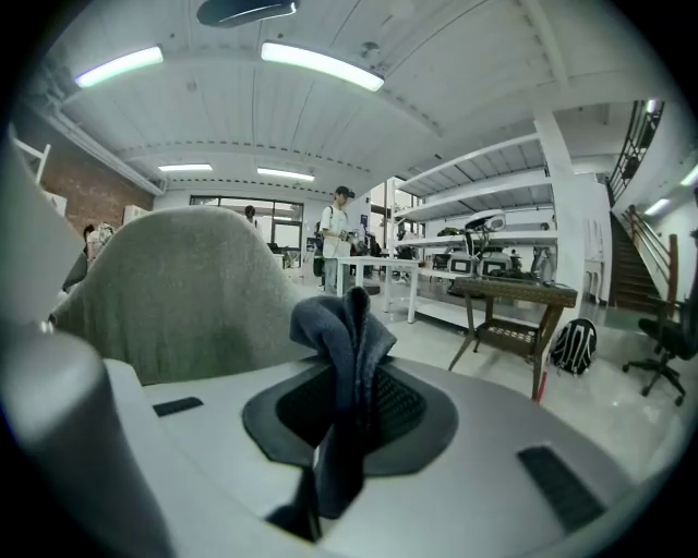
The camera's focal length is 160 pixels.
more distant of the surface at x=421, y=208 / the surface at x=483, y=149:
the surface at x=421, y=208
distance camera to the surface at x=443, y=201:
1.63 m
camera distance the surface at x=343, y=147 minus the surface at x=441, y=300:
0.37 m
